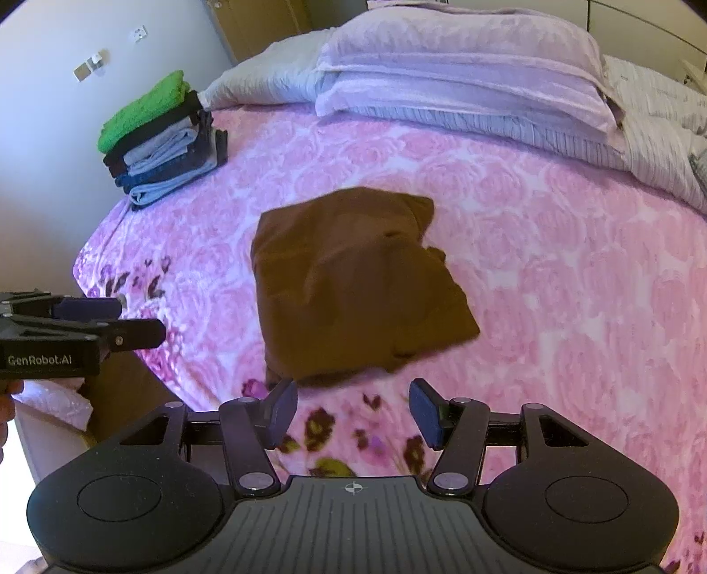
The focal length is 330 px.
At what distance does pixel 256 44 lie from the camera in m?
1.88

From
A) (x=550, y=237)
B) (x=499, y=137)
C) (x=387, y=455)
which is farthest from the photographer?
(x=499, y=137)

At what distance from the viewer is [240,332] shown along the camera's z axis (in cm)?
53.7

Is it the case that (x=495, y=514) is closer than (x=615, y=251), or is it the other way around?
(x=495, y=514)

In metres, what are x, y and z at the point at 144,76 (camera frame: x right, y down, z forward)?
(-1.251, -1.319, 1.418)

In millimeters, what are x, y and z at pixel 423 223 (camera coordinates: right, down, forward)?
(123, -113, 573)

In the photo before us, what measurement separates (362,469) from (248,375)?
0.748 feet

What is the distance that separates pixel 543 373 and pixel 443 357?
5.79 inches

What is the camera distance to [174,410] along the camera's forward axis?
80 millimetres

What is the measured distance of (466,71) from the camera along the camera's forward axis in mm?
574

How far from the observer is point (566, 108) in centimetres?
49.4

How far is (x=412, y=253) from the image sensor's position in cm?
45.8

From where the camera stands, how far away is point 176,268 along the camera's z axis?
685mm

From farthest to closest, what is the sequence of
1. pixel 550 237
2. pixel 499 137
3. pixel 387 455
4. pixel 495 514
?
pixel 499 137
pixel 550 237
pixel 387 455
pixel 495 514

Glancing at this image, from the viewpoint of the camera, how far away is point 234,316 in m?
0.56

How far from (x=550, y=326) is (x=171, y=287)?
0.73m

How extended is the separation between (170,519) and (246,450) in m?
0.03

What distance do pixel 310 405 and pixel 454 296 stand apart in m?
0.26

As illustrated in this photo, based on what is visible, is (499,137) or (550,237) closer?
(550,237)

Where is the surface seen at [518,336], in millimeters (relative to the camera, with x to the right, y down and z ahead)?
(236, 68, 430)

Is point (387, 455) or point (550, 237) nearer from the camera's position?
point (387, 455)

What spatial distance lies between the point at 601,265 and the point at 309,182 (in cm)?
62.1

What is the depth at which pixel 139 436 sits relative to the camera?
0.221 ft
